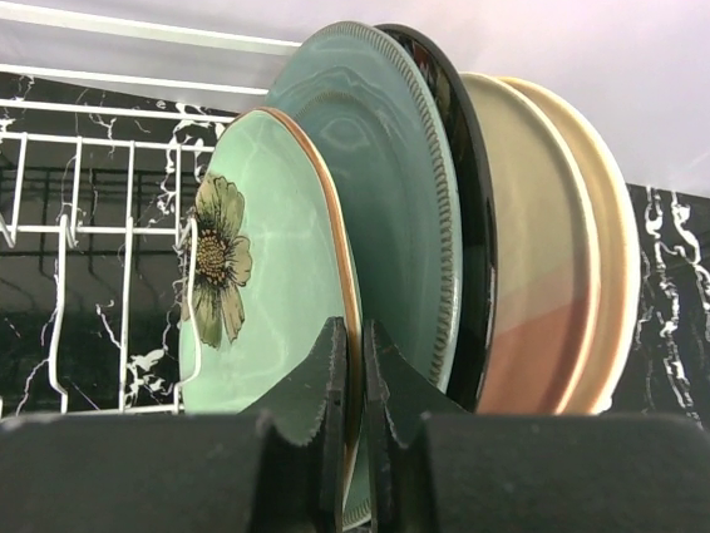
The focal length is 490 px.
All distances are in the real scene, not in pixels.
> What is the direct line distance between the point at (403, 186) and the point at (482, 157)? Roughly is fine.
~0.03 m
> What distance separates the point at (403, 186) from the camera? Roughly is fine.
The camera is 0.17 m from the point at (403, 186).
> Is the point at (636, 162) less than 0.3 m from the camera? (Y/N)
N.
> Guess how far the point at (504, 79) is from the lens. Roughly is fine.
Estimated at 0.23 m.
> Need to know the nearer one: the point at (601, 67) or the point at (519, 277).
The point at (519, 277) sits closer.
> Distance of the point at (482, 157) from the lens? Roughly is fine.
Estimated at 0.14 m.
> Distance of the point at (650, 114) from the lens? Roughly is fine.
Maybe 0.38 m.
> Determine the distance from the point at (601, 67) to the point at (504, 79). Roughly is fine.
About 0.15 m, straight-line.
